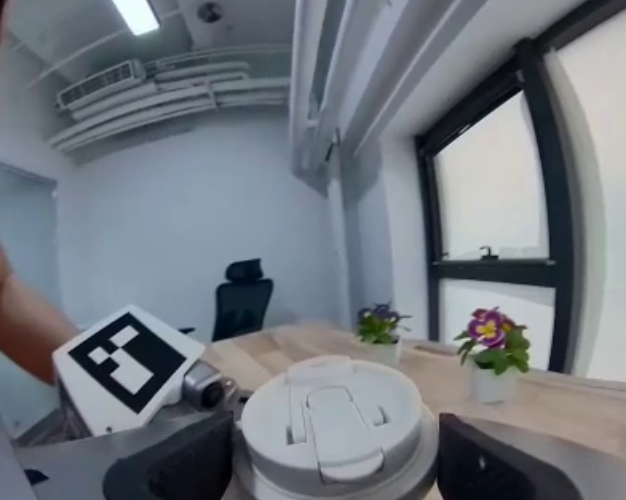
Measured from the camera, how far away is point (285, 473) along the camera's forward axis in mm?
53

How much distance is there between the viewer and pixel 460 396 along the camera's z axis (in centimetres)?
32.0

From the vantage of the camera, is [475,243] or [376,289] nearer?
[475,243]

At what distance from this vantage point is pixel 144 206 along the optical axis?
7.972 feet

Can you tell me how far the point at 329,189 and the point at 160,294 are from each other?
2044mm

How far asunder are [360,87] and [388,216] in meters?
0.822

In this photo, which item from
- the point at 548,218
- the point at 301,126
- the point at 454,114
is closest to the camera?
the point at 548,218

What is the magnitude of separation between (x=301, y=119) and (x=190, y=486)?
1.907 metres

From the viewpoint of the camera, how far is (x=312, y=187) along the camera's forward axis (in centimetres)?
261.6

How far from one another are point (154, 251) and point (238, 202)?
1.056 m

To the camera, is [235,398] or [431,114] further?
[431,114]

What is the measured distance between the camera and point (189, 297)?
2.369 metres

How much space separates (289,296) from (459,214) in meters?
1.762

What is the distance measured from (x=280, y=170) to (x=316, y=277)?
1212 mm

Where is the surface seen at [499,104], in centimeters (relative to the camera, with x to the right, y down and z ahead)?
(79.8, -69.1, 85.6)

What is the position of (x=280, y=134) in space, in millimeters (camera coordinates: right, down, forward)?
(-365, -1279, 2636)

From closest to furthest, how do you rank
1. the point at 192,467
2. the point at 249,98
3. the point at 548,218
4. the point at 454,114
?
the point at 192,467
the point at 548,218
the point at 454,114
the point at 249,98

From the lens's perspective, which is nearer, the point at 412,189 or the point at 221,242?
the point at 412,189

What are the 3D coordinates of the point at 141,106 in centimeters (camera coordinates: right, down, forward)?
(-174.8, -154.4, 212.3)

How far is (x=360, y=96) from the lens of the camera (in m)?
1.478

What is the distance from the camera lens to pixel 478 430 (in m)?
0.052

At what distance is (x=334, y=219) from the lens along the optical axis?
2.169m

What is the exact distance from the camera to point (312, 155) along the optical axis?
226.7 centimetres
